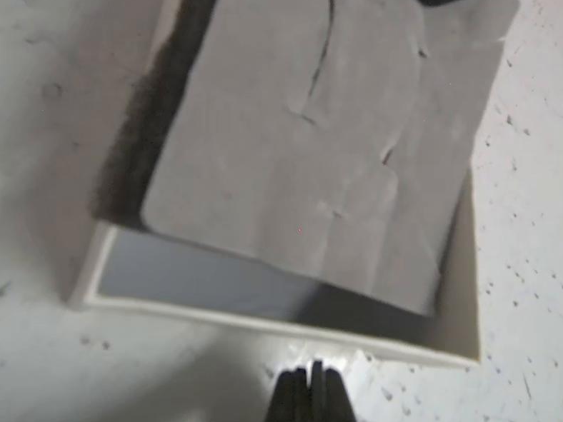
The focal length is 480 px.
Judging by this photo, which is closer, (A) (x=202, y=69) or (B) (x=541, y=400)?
(A) (x=202, y=69)

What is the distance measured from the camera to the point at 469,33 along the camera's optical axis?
10.3 cm

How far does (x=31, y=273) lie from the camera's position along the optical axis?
0.304ft

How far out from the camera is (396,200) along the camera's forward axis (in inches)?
3.89

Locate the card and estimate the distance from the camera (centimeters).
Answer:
[320,114], 8.6 centimeters

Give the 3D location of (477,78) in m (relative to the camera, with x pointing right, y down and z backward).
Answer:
(0.046, -0.029, -0.106)

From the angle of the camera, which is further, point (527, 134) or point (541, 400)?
point (527, 134)

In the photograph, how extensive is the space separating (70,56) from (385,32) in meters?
0.066

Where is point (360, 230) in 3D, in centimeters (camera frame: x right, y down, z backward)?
(1.5, 0.3, -9.4)

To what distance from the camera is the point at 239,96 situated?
0.250ft

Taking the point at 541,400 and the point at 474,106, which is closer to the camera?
the point at 474,106

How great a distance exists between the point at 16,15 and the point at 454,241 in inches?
4.06

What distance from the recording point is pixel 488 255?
154 mm

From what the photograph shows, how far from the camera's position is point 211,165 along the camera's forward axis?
74 millimetres

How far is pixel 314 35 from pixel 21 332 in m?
0.071

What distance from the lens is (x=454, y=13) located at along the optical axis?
3.91 inches

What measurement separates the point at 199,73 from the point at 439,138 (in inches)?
2.23

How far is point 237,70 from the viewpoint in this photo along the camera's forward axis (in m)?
0.076
